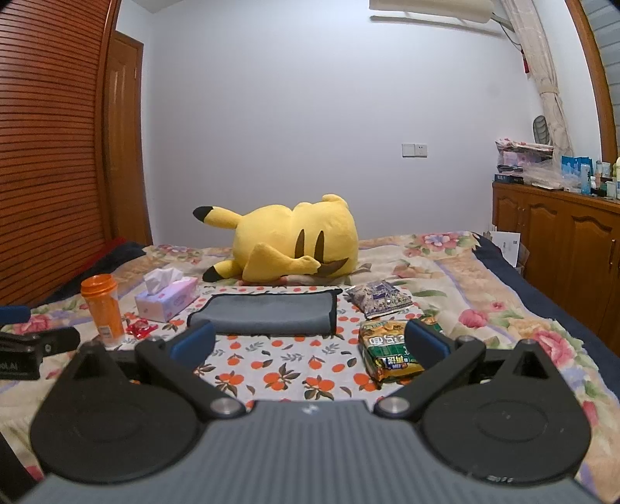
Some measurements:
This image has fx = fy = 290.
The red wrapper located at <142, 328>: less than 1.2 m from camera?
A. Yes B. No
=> A
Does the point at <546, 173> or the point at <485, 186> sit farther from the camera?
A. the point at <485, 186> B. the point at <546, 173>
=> A
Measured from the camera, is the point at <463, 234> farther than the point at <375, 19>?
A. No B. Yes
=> A
